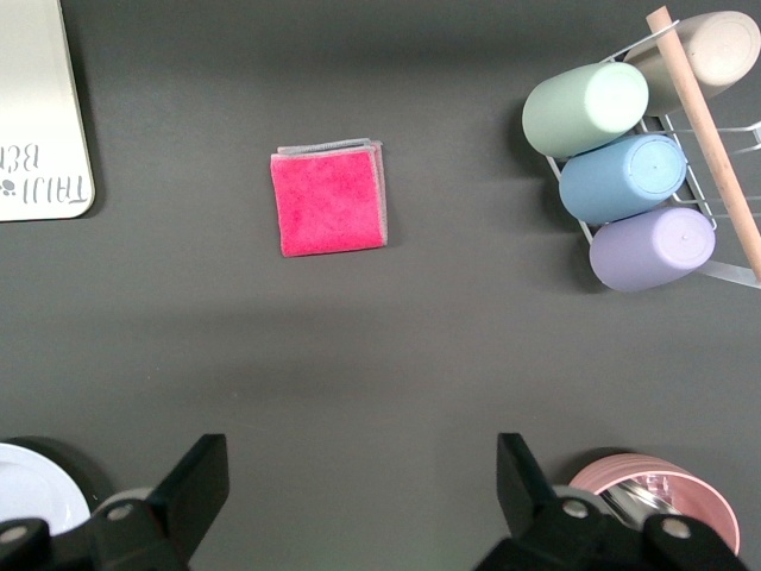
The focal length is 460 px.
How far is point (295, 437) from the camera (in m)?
0.597
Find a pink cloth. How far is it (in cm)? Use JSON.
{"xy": [328, 190], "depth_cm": 51.5}
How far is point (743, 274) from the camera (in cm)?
41.3
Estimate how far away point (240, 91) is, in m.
0.511
